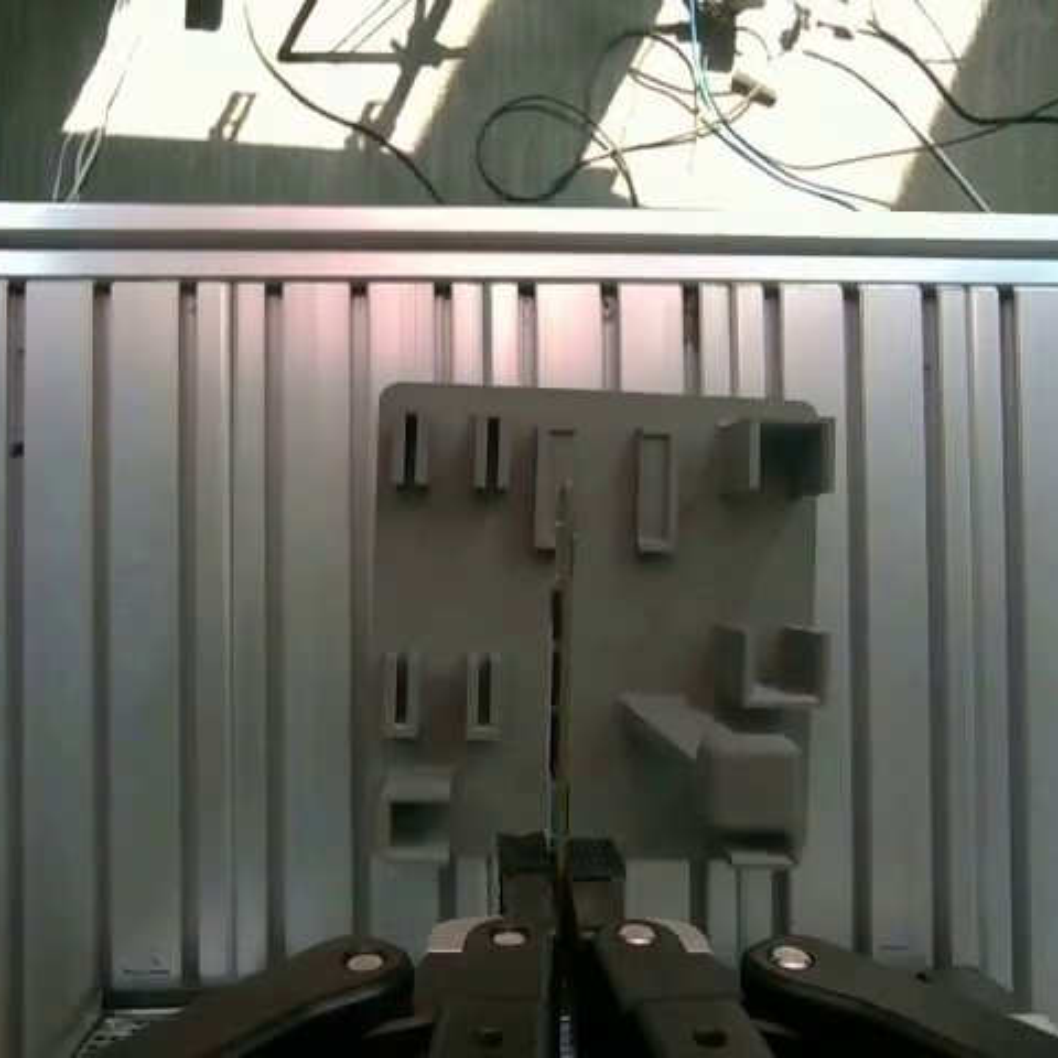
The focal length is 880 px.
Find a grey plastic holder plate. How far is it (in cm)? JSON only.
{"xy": [702, 490], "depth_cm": 41.0}
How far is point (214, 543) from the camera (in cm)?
40.5
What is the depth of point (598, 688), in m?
0.405
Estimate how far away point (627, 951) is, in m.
0.110
